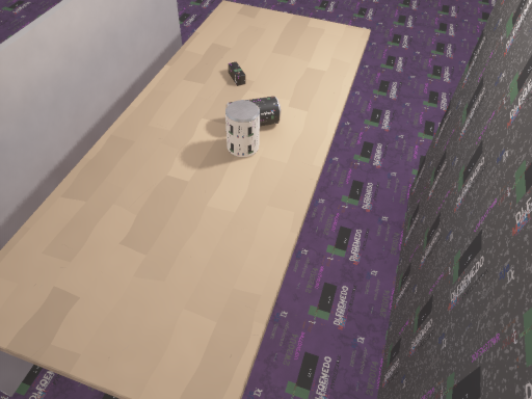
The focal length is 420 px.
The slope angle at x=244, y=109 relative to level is 0 degrees.
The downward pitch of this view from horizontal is 50 degrees.
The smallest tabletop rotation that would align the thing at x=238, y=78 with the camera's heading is 27 degrees.
